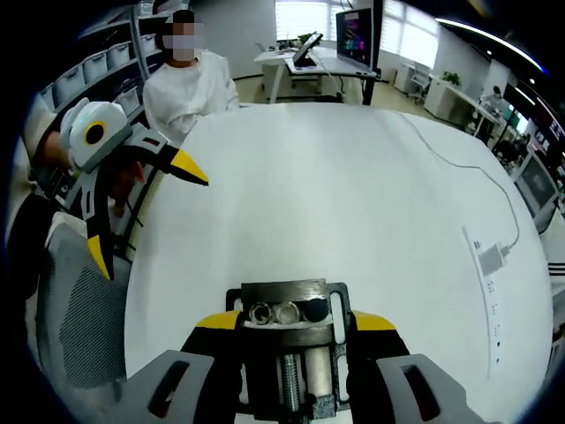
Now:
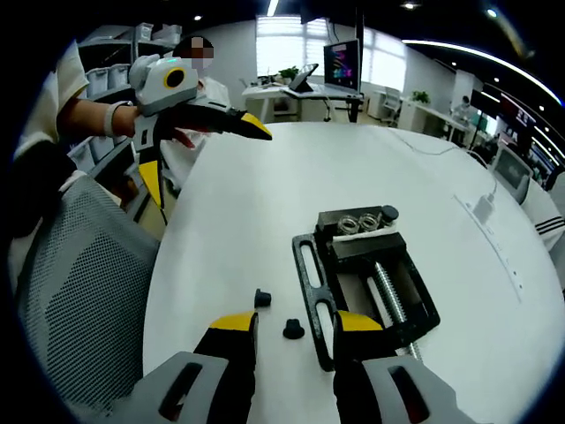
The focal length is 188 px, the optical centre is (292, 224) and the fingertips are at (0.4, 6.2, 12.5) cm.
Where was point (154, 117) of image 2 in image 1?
[95, 172]
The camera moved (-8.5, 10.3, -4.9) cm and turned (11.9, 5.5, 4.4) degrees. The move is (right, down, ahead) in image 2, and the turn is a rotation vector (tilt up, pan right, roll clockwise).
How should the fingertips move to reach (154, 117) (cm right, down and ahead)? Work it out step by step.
Match in image 1: (95, 172)
Lens distortion: too large to triangulate
Estimated depth ≈ 14.5 cm
Right of the camera ≈ -15.8 cm
Down from the camera ≈ -12.3 cm
From the fingertips = (right, down, depth) - fingertips = (-15.8, -12.3, 14.5) - (0.4, 6.2, 12.5) = (-16.2, -18.5, 2.0) cm
Between the fingers? no
